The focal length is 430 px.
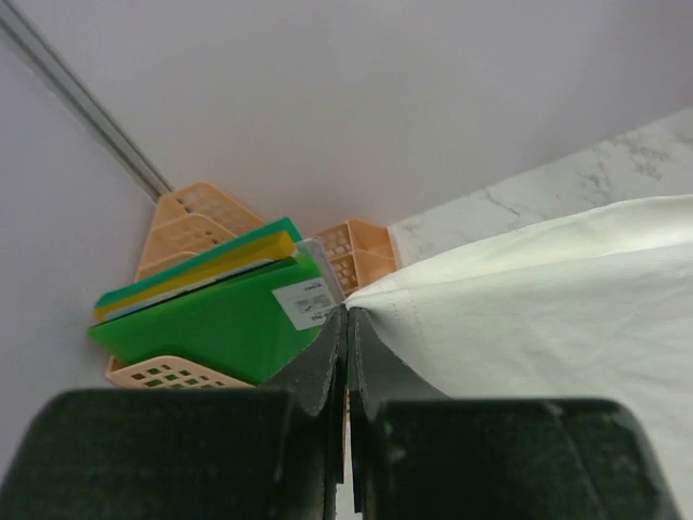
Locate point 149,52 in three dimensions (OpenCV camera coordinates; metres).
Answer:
(-0.273, -0.281, 0.565)

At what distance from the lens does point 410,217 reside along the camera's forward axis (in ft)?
2.779

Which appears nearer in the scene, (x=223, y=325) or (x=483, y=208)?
(x=223, y=325)

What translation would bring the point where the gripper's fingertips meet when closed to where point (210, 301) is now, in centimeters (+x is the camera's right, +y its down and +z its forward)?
(-14.1, 2.2, 27.7)

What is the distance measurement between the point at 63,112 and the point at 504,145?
0.692m

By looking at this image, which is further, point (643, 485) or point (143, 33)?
point (143, 33)

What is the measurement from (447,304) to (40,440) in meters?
0.142

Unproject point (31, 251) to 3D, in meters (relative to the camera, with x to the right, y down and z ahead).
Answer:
(-0.333, -0.010, 0.436)

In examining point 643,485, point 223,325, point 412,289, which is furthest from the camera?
point 223,325

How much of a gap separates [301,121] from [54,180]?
1.133 ft

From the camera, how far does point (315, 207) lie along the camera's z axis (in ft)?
2.601

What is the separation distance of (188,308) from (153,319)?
4.1 centimetres

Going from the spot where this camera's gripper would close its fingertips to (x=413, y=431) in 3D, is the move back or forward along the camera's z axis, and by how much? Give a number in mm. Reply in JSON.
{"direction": "back", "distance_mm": 117}

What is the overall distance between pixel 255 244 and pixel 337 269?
308 mm

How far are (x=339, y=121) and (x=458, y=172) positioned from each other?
0.826 ft

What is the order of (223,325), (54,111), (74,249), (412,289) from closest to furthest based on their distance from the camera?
(412,289) < (223,325) < (74,249) < (54,111)

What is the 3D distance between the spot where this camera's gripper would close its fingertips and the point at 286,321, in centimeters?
32.2

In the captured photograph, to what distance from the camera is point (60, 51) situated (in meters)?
0.545

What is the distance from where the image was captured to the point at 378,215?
832 mm

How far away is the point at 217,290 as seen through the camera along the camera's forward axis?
418 millimetres

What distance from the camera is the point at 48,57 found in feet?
1.765

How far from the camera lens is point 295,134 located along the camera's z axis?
68.4 centimetres

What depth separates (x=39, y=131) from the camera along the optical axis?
0.507 metres

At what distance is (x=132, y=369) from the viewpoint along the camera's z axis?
46.9cm

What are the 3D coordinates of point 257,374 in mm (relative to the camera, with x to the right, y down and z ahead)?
(-117, 137, 518)

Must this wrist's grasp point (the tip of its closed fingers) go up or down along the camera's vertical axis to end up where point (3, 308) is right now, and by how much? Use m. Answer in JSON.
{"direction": "down", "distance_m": 0.024}
